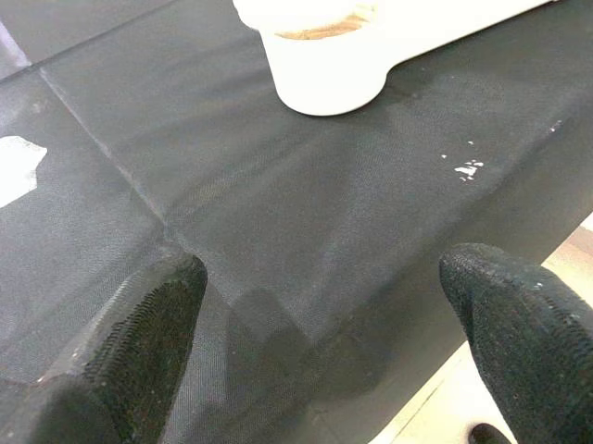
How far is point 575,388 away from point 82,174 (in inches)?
8.32

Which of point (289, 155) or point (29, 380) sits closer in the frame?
point (29, 380)

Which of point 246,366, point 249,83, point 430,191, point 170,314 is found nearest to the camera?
point 170,314

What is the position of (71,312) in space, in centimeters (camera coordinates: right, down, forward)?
(-8.8, 3.4, 14.5)

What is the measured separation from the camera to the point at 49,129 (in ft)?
0.725

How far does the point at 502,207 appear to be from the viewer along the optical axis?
0.550 ft

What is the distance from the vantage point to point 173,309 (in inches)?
3.15

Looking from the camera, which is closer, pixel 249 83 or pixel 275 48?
pixel 275 48

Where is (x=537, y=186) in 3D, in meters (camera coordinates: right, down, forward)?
(0.111, -0.018, 0.176)

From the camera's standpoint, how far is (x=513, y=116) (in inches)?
7.39

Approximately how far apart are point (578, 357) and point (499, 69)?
0.194 metres

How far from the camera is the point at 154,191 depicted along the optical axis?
181 mm

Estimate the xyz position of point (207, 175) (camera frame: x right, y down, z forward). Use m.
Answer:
(-0.045, -0.024, 0.184)

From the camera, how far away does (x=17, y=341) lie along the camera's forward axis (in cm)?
14.0

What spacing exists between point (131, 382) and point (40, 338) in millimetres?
104

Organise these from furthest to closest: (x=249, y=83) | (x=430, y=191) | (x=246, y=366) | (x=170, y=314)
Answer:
(x=249, y=83), (x=430, y=191), (x=246, y=366), (x=170, y=314)

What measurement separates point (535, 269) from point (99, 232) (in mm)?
165

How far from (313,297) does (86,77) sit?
224 mm

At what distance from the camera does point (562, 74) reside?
0.656 ft

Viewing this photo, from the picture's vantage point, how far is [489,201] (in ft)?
0.546

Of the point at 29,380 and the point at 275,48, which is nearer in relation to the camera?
the point at 29,380

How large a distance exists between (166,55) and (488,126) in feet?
0.683

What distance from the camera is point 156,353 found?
7.1 centimetres
